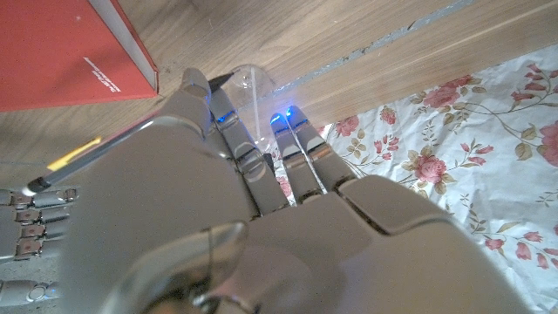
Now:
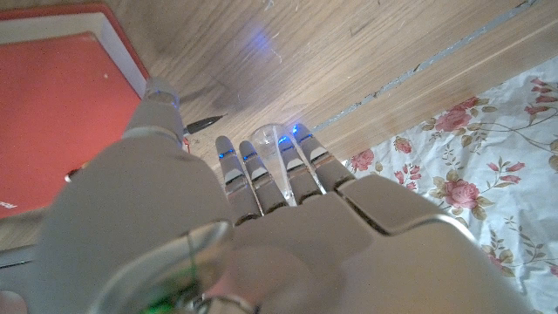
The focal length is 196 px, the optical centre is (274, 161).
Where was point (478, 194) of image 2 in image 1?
[444, 170]
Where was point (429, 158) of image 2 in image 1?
[409, 131]
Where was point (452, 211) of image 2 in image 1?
[417, 184]
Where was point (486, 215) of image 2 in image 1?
[446, 190]
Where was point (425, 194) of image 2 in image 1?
[397, 167]
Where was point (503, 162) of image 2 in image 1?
[475, 144]
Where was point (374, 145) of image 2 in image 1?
[361, 112]
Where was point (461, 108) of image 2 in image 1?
[453, 85]
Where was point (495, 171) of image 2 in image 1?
[466, 151]
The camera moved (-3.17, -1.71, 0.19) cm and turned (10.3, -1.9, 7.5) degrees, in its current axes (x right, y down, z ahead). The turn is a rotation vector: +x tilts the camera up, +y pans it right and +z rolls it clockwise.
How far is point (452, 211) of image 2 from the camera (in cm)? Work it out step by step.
Same point in image 1: (417, 184)
Lens distortion: small
With the camera's turn undone = (417, 184) rotated by (-10.3, 1.9, -7.5) degrees = (436, 201)
Parallax in x = 436 - 452 = -16 px
Pixels from centre = 436 - 274 = 162 px
Depth = (focal length * move right - pixels from centre * move ahead) / parallax = (196 * (-3.17) - 162 * 0.19) / (-16) = (-621.32 - 30.78) / (-16) = -652.1 / (-16) = 40.8 cm
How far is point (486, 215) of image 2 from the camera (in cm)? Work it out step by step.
Same point in image 1: (446, 190)
Lens distortion: small
With the camera's turn undone = (446, 190) rotated by (-10.3, 1.9, -7.5) degrees = (469, 204)
Parallax in x = 469 - 486 = -17 px
Pixels from centre = 469 - 274 = 195 px
Depth = (focal length * move right - pixels from centre * move ahead) / parallax = (196 * (-3.17) - 195 * 0.19) / (-17) = (-621.32 - 37.05) / (-17) = -658.37 / (-17) = 38.7 cm
